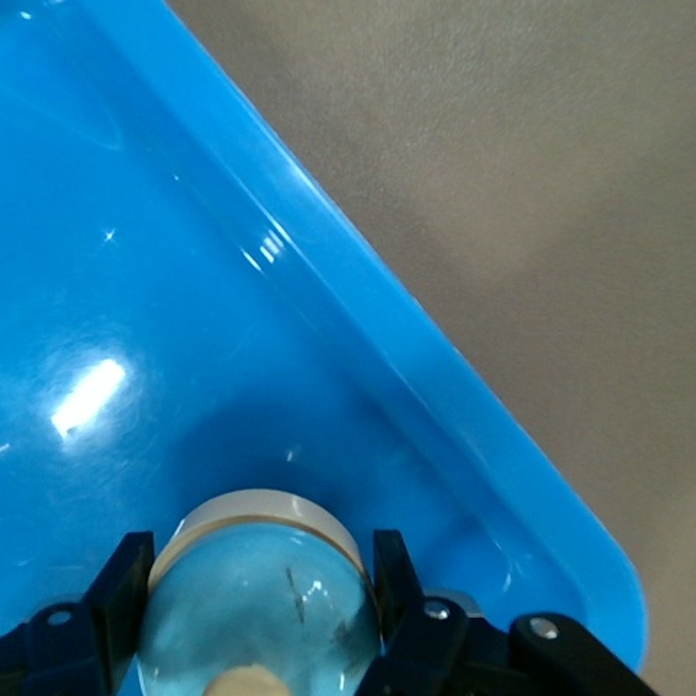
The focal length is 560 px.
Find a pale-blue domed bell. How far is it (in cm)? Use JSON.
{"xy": [263, 599], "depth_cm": 12.4}
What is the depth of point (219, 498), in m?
0.16
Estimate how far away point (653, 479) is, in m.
0.16
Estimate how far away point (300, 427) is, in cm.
16.2
